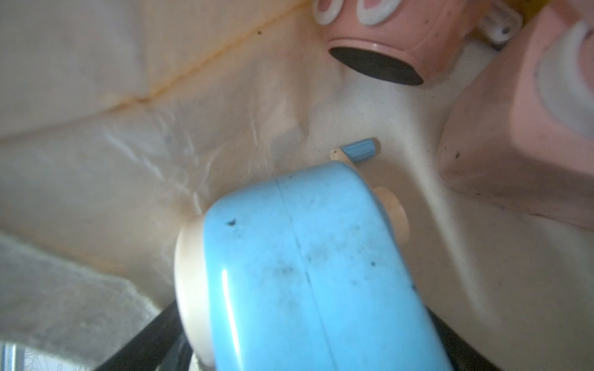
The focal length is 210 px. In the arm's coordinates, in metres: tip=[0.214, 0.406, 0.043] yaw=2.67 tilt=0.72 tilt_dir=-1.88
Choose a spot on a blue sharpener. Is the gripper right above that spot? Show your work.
Blue sharpener: pixel (315, 272)
Going straight down, the gripper lands at: (294, 301)
Error right in the image ≈ 0.012 m
Error up in the image ≈ 0.018 m
Image right, in the arm's axes = (cos(yaw), sin(yaw)) = (cos(2.67), sin(2.67)) = (-0.891, 0.454)
Image up, in the arm's axes = (-sin(yaw), cos(yaw)) = (-0.454, -0.891)
Move = error right × image right + error up × image up = 0.012 × (-0.891, 0.454) + 0.018 × (-0.454, -0.891) = (-0.019, -0.011) m
New position = tip + move = (0.214, 0.406) + (-0.019, -0.011) = (0.195, 0.395) m
Length of the move = √((-0.019)² + (-0.011)²) = 0.022 m
Lined up (within 0.02 m)? 0.022 ≥ 0.02, so no
